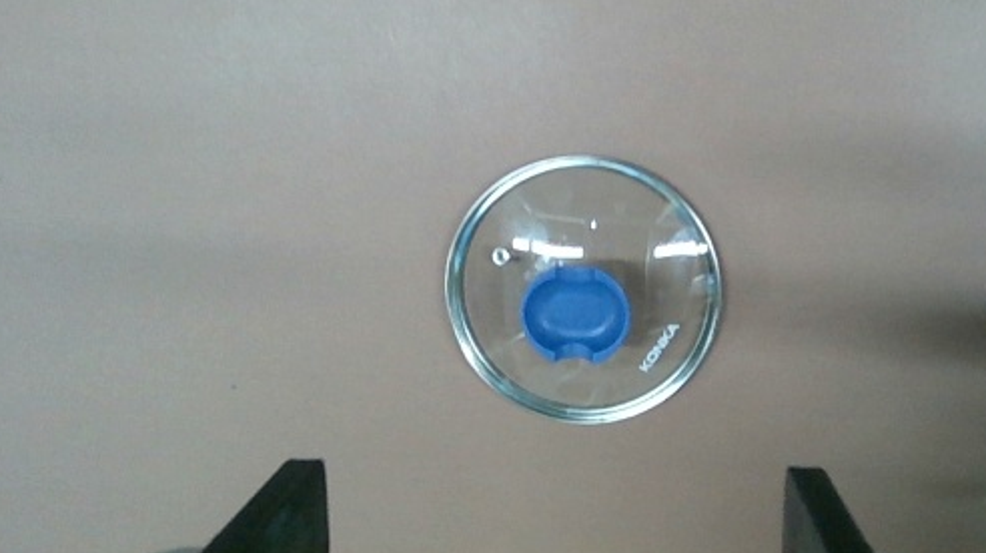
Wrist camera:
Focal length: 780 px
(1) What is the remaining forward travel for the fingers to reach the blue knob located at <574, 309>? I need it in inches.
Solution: 10.9 in
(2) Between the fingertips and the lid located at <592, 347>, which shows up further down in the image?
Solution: The fingertips
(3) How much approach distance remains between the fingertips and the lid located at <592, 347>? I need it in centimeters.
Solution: 27.7 cm
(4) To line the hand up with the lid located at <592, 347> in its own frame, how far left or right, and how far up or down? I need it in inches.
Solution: Right by 0.1 in, down by 1.4 in
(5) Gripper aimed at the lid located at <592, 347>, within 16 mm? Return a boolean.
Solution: False
